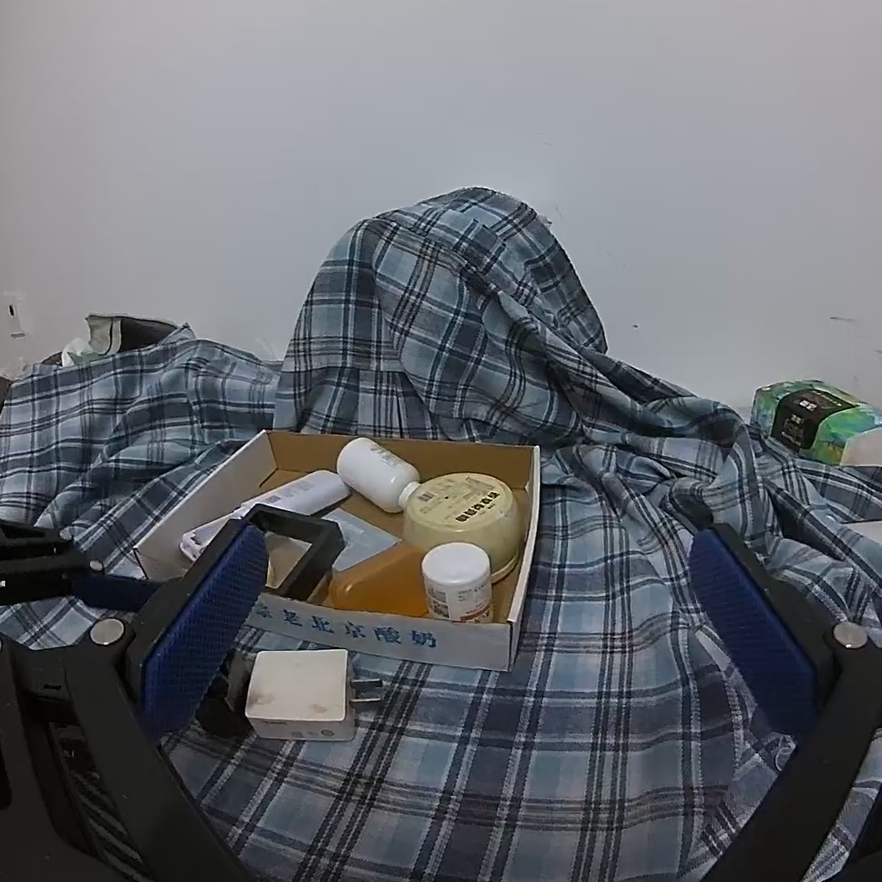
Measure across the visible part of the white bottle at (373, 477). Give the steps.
Real size ≈ 3.8 cm
Opposite edges: (362, 494), (390, 452)
Size in pixels = √((390 − 362)² + (494 − 452)²) = 50 px
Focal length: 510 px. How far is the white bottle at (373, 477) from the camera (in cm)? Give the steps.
Distance from the camera = focal length × real size ÷ size in pixels = 510 × 3.8 ÷ 50 = 38.8 cm
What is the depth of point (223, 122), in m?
0.523
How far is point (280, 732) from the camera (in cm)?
17.9
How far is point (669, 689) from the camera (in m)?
0.198
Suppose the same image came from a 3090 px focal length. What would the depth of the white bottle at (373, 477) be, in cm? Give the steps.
Distance from the camera = focal length × real size ÷ size in pixels = 3090 × 3.8 ÷ 50 = 234.8 cm
